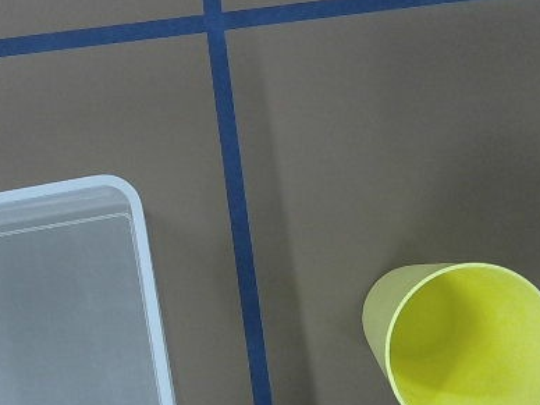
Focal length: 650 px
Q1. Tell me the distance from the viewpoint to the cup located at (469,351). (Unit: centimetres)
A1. It's 34.4 centimetres away.

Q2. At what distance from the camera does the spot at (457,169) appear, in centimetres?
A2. About 37.7 centimetres from the camera.

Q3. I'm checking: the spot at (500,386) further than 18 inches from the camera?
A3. nope

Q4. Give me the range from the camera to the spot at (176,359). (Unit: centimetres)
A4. Around 36.2 centimetres.

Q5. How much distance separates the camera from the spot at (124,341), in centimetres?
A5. Depth: 35.8 centimetres.

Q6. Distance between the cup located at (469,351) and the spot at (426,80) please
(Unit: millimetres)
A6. I get 150 millimetres.

